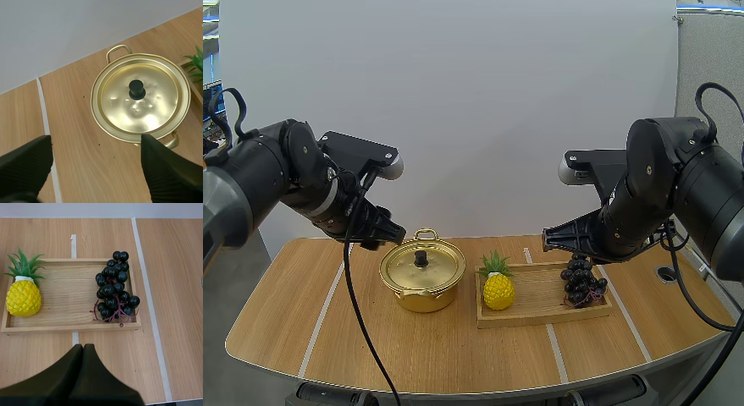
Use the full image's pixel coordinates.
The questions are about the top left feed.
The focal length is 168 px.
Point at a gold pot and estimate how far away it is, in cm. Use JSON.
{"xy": [139, 97], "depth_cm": 27.8}
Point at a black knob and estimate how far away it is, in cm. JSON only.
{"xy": [137, 89], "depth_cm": 26.2}
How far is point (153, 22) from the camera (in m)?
0.435
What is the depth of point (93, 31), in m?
0.395
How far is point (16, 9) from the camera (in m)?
0.297
